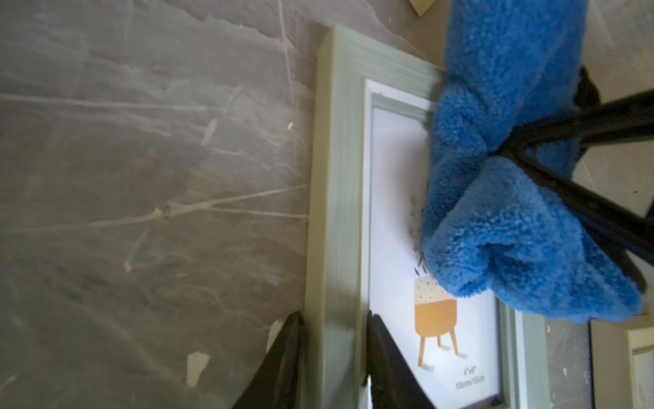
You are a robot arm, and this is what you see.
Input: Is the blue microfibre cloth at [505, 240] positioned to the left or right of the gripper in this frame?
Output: Right.
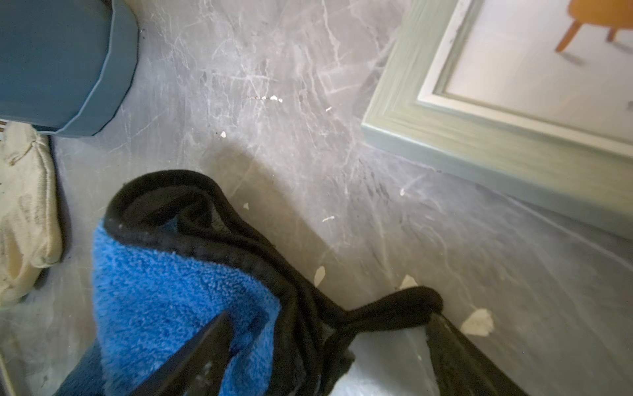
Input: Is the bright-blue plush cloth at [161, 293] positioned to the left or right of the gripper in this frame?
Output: Left.
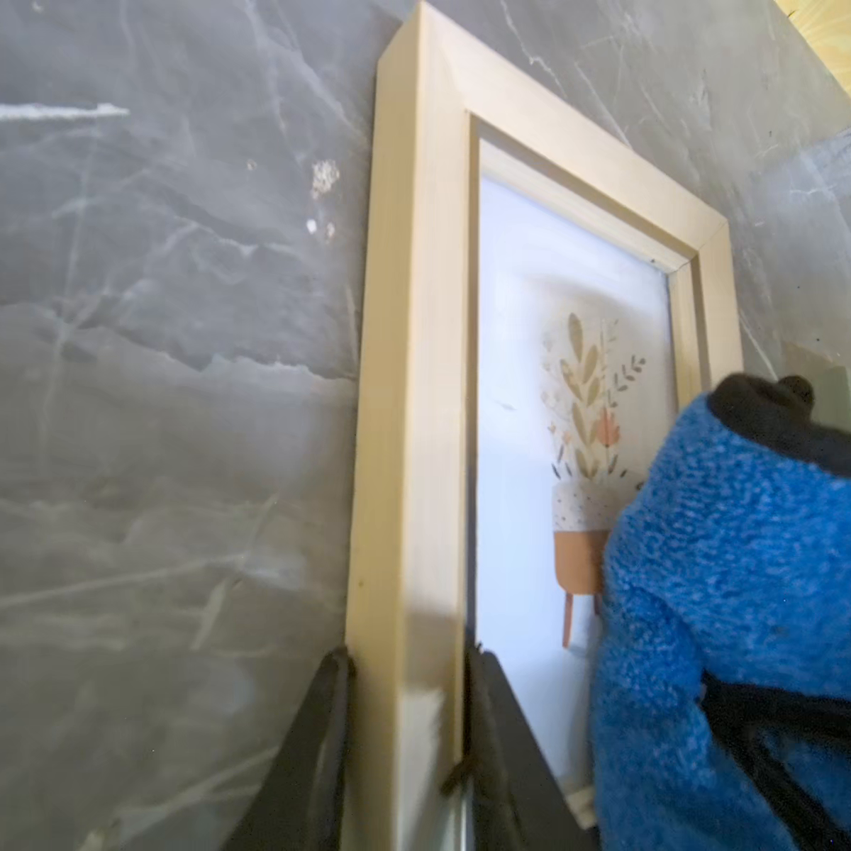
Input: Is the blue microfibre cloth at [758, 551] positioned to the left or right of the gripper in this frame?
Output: Right.
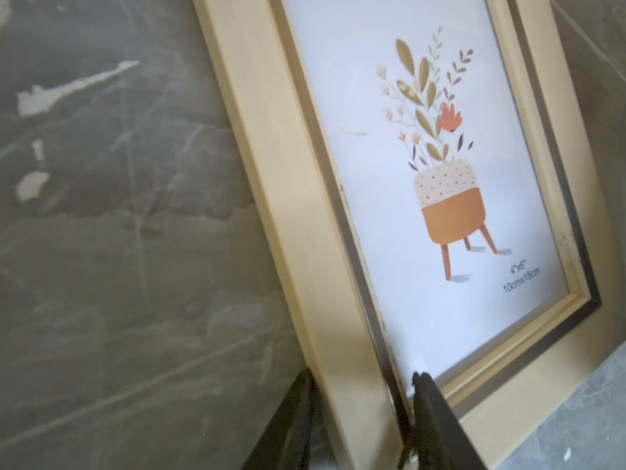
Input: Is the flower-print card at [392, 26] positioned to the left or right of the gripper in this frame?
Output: Right.
